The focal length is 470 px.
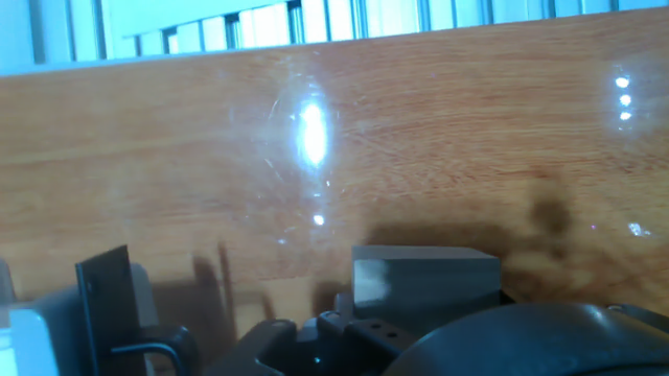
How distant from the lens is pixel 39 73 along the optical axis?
1.099 ft

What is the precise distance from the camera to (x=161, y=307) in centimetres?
33.8

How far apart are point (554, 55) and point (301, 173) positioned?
198 millimetres

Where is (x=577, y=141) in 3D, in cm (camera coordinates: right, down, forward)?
(16.9, -3.5, 33.9)

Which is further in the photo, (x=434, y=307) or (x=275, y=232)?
(x=275, y=232)

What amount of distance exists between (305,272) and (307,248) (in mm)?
17

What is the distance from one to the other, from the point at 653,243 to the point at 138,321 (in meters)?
0.341

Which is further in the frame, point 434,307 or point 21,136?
point 21,136

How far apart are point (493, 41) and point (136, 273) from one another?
275 mm

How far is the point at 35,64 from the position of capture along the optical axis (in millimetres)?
336

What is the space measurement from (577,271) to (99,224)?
1.123 feet

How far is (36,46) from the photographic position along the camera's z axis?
1.103 feet

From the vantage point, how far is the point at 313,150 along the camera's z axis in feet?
1.105

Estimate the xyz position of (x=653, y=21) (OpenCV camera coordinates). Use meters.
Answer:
(0.224, -0.121, 0.338)

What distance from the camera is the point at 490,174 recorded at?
339 mm

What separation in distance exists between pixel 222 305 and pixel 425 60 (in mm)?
227

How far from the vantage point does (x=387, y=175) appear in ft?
1.108

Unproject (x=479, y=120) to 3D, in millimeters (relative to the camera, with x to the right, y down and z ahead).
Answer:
(99, -50, 338)

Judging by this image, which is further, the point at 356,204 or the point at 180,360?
the point at 356,204

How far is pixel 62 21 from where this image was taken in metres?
0.336

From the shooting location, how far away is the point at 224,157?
1.103ft
